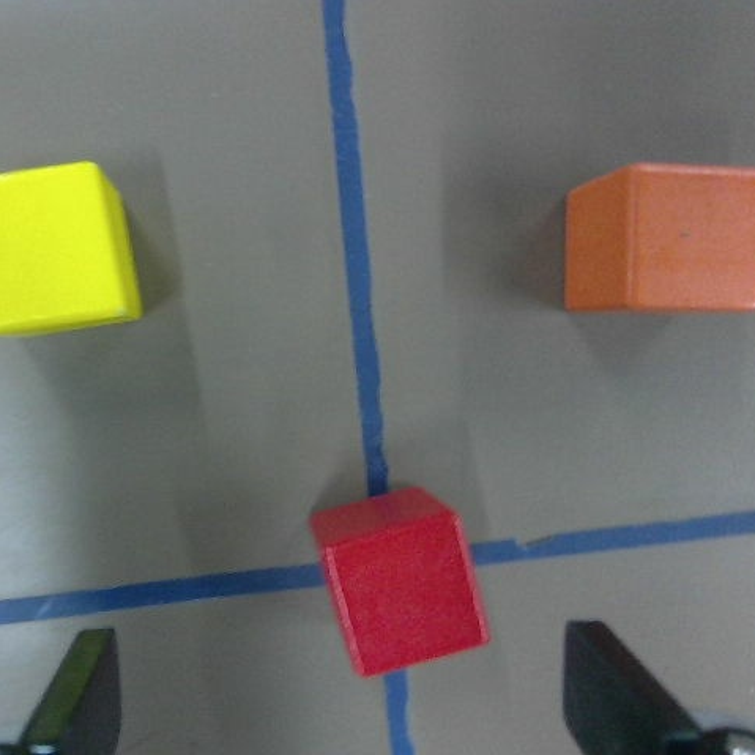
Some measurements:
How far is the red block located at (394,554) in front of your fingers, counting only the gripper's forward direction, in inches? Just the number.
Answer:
3.4
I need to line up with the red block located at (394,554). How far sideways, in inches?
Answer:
right: 1.0
